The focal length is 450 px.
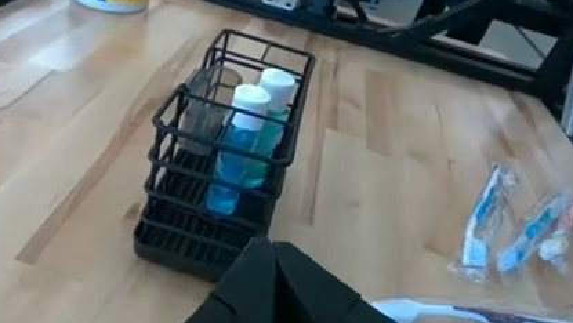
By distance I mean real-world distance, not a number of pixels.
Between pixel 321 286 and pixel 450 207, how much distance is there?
0.403m

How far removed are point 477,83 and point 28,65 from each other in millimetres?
666

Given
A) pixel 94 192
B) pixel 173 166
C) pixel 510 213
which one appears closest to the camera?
pixel 173 166

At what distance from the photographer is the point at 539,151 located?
2.040ft

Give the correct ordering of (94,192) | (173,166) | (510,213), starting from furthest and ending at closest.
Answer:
(510,213) > (94,192) > (173,166)

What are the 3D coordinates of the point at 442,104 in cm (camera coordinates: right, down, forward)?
(21.6, -8.0, 66.4)

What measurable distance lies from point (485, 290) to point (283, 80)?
0.235 metres

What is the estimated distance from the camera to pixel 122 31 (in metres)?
0.577

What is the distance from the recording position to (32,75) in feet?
1.419

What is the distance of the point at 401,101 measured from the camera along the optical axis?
63.4 centimetres

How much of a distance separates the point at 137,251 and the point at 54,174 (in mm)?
106

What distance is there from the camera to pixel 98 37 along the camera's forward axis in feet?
1.770

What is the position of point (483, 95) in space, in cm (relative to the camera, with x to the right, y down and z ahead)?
(30.0, -10.0, 73.5)

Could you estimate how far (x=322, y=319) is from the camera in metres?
0.068

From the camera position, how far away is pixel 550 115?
741 millimetres

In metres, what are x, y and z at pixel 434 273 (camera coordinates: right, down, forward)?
(0.118, 0.091, 0.374)

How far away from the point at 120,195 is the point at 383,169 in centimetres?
26.9

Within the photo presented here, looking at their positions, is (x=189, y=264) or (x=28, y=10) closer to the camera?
(x=189, y=264)

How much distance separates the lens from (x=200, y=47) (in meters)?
0.599

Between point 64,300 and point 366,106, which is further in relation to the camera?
point 366,106

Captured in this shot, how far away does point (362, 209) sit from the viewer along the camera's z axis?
1.360ft

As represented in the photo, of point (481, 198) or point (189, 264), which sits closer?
point (189, 264)

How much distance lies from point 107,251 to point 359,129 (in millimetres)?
332
